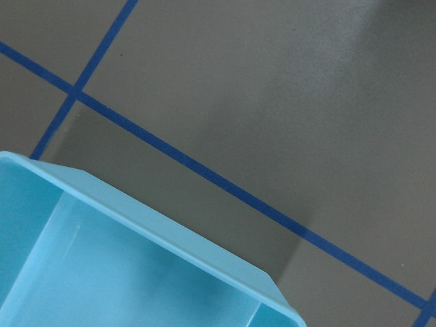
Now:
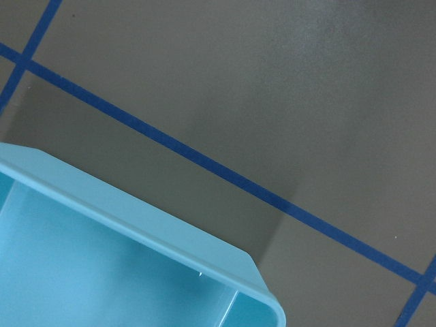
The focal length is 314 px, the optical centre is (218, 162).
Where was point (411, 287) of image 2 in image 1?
[416, 311]
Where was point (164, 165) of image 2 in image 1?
[194, 189]
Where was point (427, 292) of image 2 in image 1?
[431, 317]
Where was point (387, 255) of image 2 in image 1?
[395, 281]
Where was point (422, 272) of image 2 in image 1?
[427, 299]
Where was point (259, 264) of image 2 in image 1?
[278, 284]
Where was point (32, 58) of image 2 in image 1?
[82, 90]
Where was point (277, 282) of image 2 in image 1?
[293, 301]
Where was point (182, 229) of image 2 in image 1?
[212, 249]
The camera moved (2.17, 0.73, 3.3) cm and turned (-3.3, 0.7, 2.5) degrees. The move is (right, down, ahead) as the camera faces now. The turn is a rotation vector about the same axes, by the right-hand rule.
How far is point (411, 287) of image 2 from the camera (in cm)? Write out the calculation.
In image 1: (416, 311)
Lens distortion: small
Corrected for the turn = (416, 311) rotated by (3.3, -0.7, -2.5) degrees = (412, 280)
Parallax in y = 280 - 287 = -7 px, too small to triangulate
Depth ≈ 27.0 cm
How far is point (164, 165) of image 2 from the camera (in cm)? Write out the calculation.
In image 1: (194, 189)
Lens distortion: small
Corrected for the turn = (194, 189) rotated by (3.3, -0.7, -2.5) degrees = (191, 172)
Parallax in x = 191 - 164 = 27 px
Pixels from centre = 191 - 218 = -27 px
Depth = (focal length * move right - pixels from centre * move ahead) / parallax = (314 * 2.17 - (-27) * 3.3) / 27 = (681.38 - (-89.1)) / 27 = 770.48 / 27 = 28.5 cm
